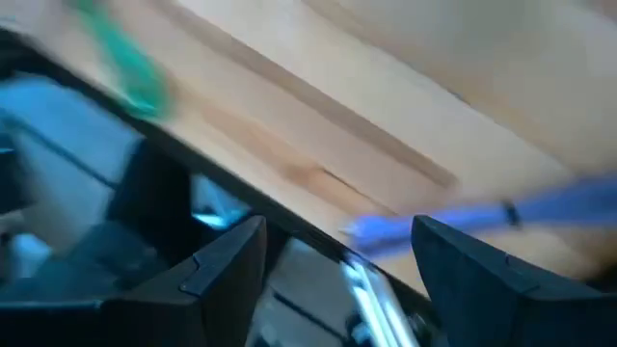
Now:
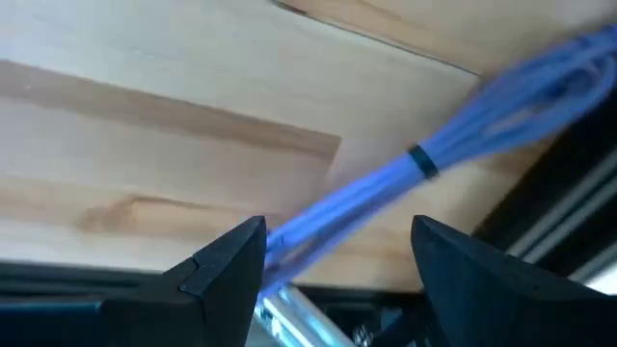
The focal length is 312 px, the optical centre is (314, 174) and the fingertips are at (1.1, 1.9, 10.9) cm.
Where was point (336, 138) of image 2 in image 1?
[455, 178]
